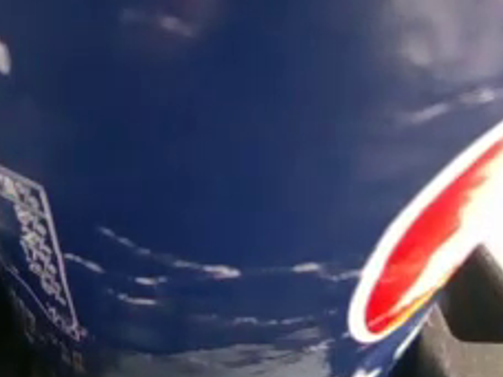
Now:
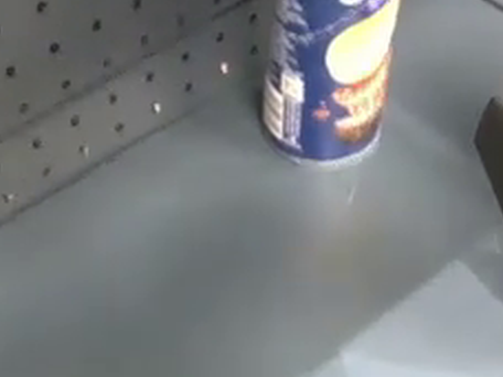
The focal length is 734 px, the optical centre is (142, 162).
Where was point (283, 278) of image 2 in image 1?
out of view
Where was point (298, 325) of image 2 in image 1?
out of view
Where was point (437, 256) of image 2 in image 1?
out of view
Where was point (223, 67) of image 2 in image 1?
out of view
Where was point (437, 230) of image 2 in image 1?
out of view
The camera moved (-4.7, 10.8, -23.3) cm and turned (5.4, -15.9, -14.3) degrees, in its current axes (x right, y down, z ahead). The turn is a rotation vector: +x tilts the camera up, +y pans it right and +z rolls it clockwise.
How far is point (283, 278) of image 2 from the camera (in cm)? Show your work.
In image 1: out of view, so can't triangulate
Estimated depth ≈ 35.6 cm
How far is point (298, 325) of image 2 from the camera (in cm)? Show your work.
In image 1: out of view, so can't triangulate
Estimated depth ≈ 33.9 cm
